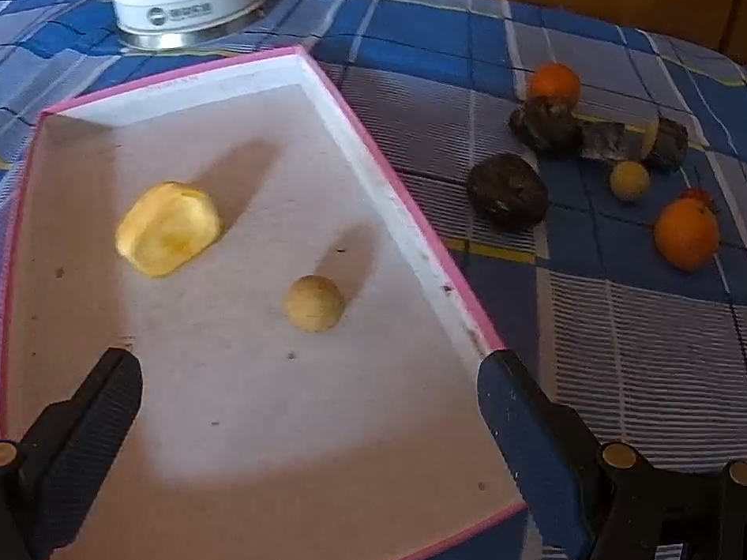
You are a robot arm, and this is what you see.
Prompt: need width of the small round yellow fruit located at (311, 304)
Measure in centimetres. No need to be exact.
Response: ~2 centimetres

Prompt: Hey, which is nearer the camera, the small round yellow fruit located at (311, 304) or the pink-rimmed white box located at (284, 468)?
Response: the pink-rimmed white box

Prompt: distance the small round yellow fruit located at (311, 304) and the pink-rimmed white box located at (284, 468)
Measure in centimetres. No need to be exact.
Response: ~7 centimetres

